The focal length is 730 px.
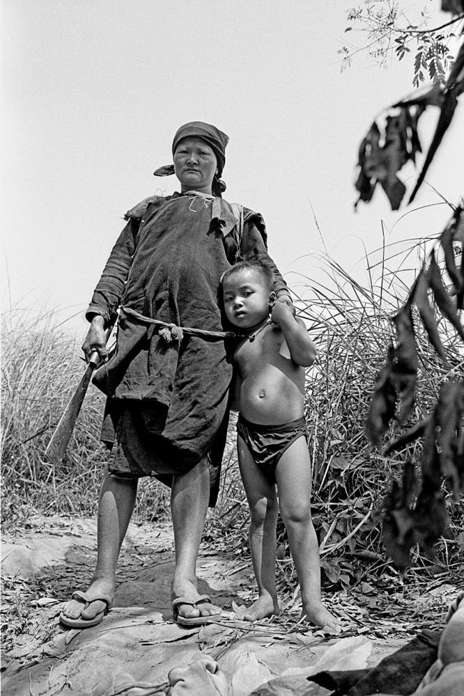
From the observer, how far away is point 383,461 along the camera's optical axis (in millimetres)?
3436

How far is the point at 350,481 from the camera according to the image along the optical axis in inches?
137

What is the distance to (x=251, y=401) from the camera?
2643mm

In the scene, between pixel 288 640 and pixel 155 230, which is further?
pixel 155 230

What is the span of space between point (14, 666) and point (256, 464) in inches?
43.8

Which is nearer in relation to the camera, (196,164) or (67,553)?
(196,164)

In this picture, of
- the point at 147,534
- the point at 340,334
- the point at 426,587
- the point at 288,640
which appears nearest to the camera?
the point at 288,640

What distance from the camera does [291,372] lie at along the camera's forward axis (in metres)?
2.64

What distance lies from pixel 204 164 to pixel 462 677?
7.15 feet

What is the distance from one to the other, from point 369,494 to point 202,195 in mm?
1584

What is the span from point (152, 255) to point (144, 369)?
46 cm

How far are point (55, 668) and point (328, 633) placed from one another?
0.89m

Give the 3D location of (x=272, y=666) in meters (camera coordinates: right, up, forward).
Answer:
(0.11, -0.89, 2.05)

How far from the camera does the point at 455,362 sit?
3.51 meters

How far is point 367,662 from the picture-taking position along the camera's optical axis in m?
1.91

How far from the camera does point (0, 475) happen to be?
5.03m

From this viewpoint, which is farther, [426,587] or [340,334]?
[340,334]

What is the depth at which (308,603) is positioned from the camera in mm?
2461

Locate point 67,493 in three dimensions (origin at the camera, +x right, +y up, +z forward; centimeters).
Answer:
(-120, -107, 539)

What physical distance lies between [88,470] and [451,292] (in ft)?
16.5

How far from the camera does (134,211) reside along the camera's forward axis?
3006 mm

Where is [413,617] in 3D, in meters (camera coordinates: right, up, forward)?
(0.70, -1.04, 2.83)

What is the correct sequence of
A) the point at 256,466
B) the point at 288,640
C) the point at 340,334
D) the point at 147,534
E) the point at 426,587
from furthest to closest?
1. the point at 147,534
2. the point at 340,334
3. the point at 426,587
4. the point at 256,466
5. the point at 288,640
